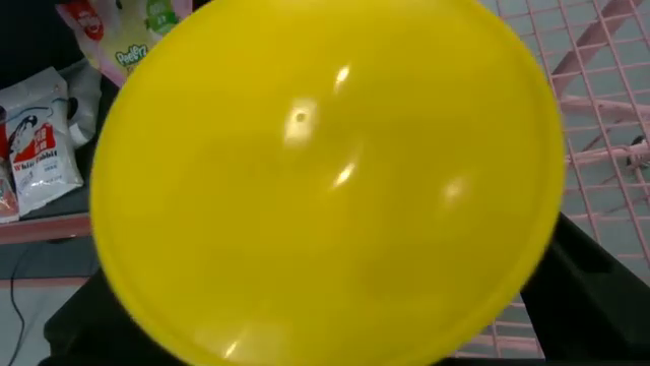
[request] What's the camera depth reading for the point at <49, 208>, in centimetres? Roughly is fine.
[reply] 53 centimeters
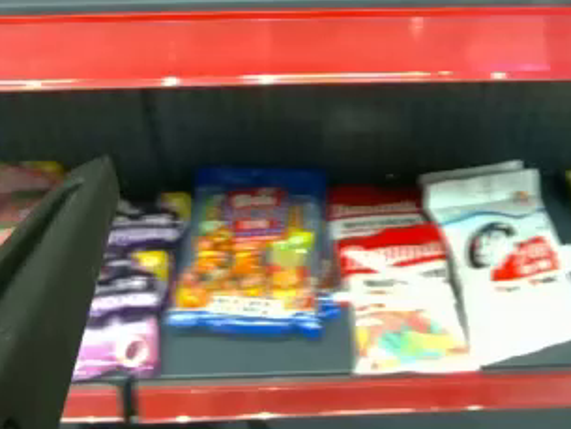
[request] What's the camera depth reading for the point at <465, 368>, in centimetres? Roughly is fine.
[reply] 61 centimeters
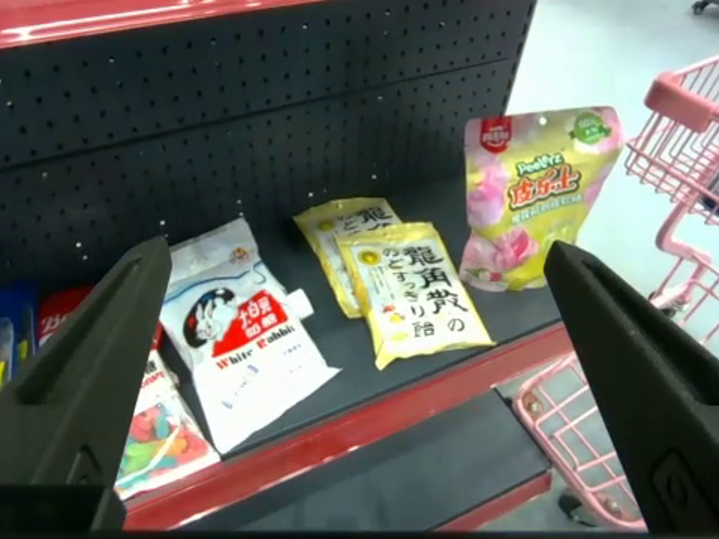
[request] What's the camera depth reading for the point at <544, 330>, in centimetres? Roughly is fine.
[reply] 57 centimeters
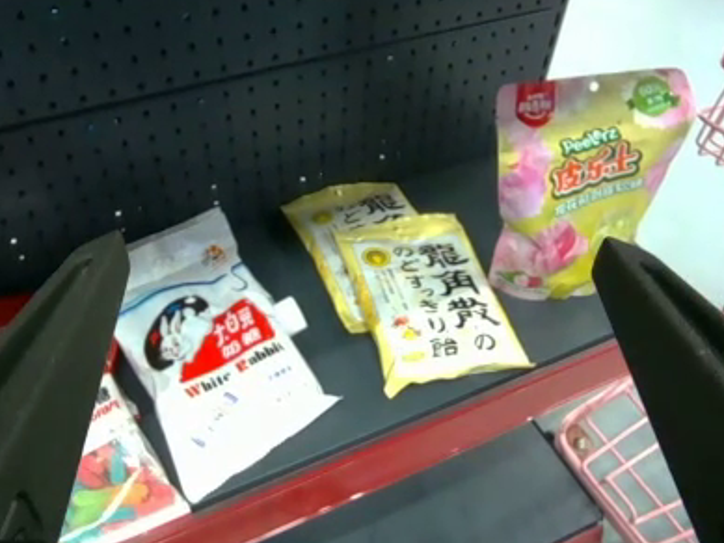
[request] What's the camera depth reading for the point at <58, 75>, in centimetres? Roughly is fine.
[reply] 47 centimeters
